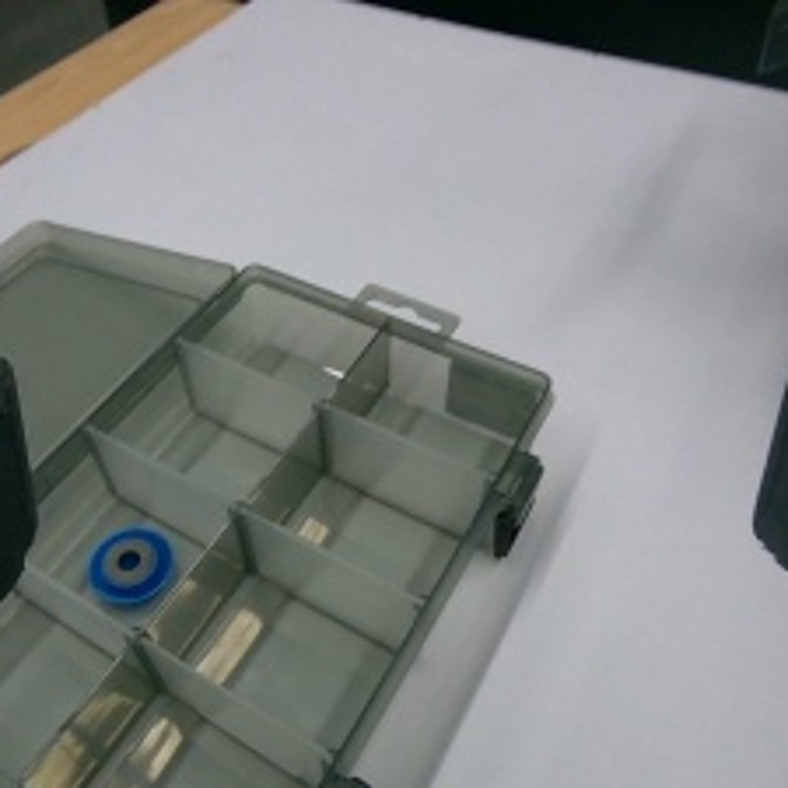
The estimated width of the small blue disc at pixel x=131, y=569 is 0.030 meters.
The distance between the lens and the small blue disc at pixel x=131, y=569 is 0.263 meters.
